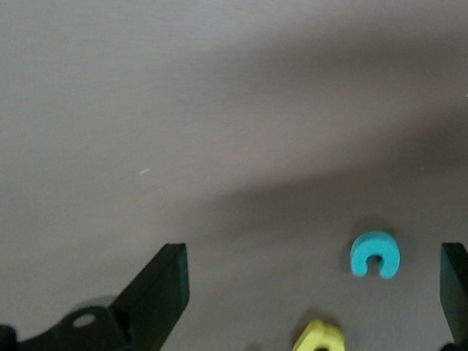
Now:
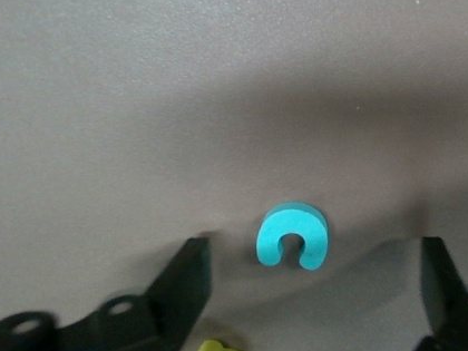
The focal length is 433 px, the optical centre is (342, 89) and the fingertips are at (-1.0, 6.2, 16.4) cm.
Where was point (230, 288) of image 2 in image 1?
[331, 286]
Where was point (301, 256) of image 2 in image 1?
[381, 269]
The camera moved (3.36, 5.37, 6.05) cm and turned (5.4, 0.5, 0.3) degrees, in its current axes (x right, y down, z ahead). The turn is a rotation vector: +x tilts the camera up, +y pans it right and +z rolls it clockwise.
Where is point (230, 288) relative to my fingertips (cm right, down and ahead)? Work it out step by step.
Same point in image 1: (331, 286)
Lens distortion: small
Corrected for the turn = (331, 286) rotated by (-5.4, -0.5, -0.3) degrees = (328, 338)
Parallax in x = 328 − 230 = 98 px
Pixels from centre = 328 − 342 = -14 px
Depth = (focal length × move right − pixels from centre × move ahead) ÷ parallax = (433 × 3.36 − (-14) × 6.05) ÷ 98 = (1454.88 − (-84.7)) ÷ 98 = 1539.58 ÷ 98 = 15.7 cm
Right of the camera = (x − centre x) × depth ÷ focal length = (230 − 342) × 15.7 ÷ 433 = -4.1 cm
Down from the camera = (y − centre y) × depth ÷ focal length = (288 − 89) × 15.7 ÷ 433 = 7.2 cm
From the fingertips = (right, down, depth) − fingertips = (-4.1, 7.2, 15.7) − (-1.0, 6.2, 16.4) = (-3.1, 1.0, -0.7) cm
Would closing now pinch that exact spot? maybe
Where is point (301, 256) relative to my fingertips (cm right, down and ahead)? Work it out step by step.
Same point in image 1: (381, 269)
Lens distortion: small
Corrected for the turn = (381, 269) rotated by (-5.4, -0.5, -0.3) degrees = (380, 319)
Parallax in x = 380 − 301 = 79 px
Pixels from centre = 380 − 342 = 38 px
Depth = (focal length × move right − pixels from centre × move ahead) ÷ parallax = (433 × 3.36 − 38 × 6.05) ÷ 79 = (1454.88 − 229.9) ÷ 79 = 1224.98 ÷ 79 = 15.5 cm
Right of the camera = (x − centre x) × depth ÷ focal length = (301 − 342) × 15.5 ÷ 433 = -1.5 cm
Down from the camera = (y − centre y) × depth ÷ focal length = (256 − 89) × 15.5 ÷ 433 = 6.0 cm
From the fingertips = (right, down, depth) − fingertips = (-1.5, 6.0, 15.5) − (-1.0, 6.2, 16.4) = (-0.5, -0.2, -0.9) cm
Would closing now pinch that exact spot? yes
